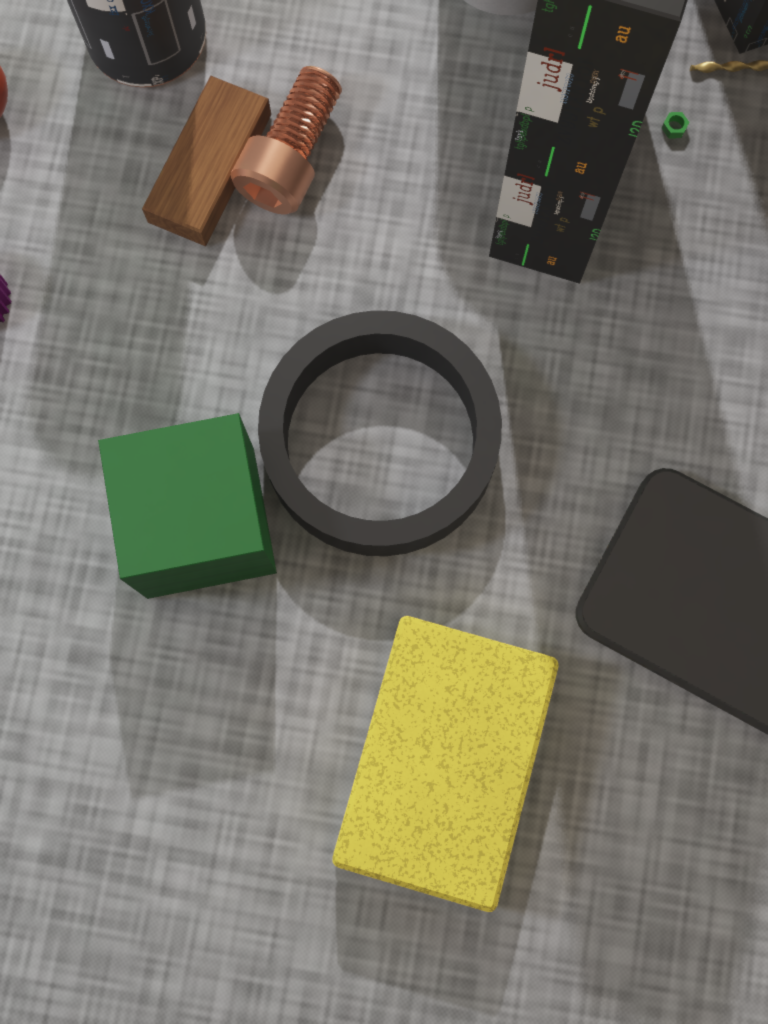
The distance between the camera and the spot at <275, 596> comes out to 0.50 meters.
The distance between the camera and the cube seen at <186, 507> comes out to 0.45 meters.
The distance between the camera and the sponge seen at <446, 764> comes out to 0.46 meters.
The distance between the camera and the spot at <751, 546> comes out to 0.49 meters.
The distance between the camera and the spot at <196, 555> comes out to 0.45 meters.
The distance between the camera and the spot at <365, 812> comes out to 0.46 meters.
The cube seen at <186, 507> lies at a distance from the sponge seen at <446, 764> of about 0.13 meters.
